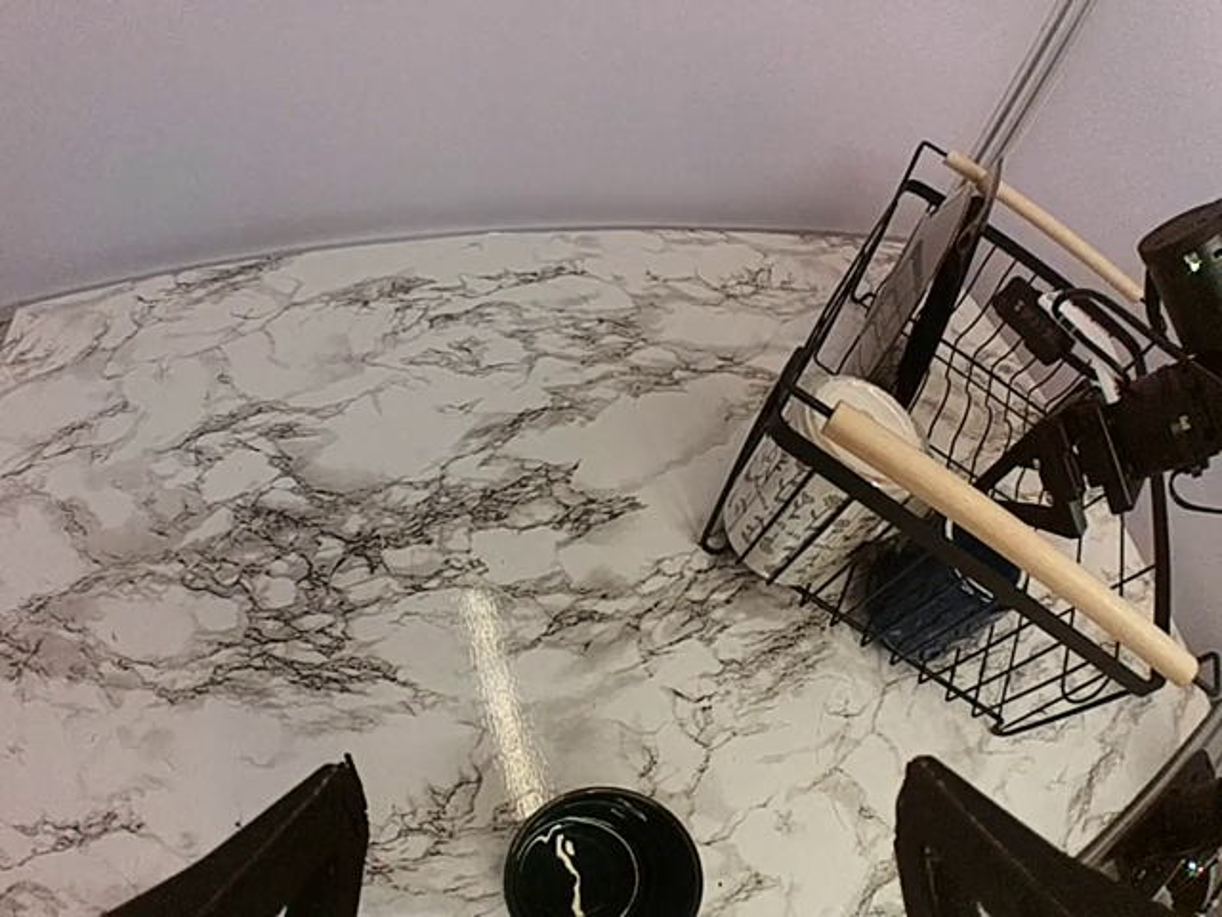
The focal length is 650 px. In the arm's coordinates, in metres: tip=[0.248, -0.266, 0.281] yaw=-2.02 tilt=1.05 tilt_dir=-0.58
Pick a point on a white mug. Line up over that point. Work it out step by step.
White mug: at (770, 478)
Going straight down, the gripper lands at: (527, 841)
Error right in the picture ≈ 0.125 m
Error up in the picture ≈ 0.195 m
Picture right, in the arm's axes = (cos(yaw), sin(yaw)) = (cos(-2.02), sin(-2.02)) = (-0.434, -0.901)
Picture up, in the arm's axes = (-sin(yaw), cos(yaw)) = (0.901, -0.434)
Move = error right · picture right + error up · picture up = 0.125 · (-0.434, -0.901) + 0.195 · (0.901, -0.434) = (0.121, -0.197) m
Target = tip + move = (0.248, -0.266) + (0.121, -0.197) = (0.369, -0.463) m
Length of the move = √(0.121² + (-0.197)²) = 0.231 m
Lined up before moving (within 0.02 m)? 0.231 ≥ 0.02, so no
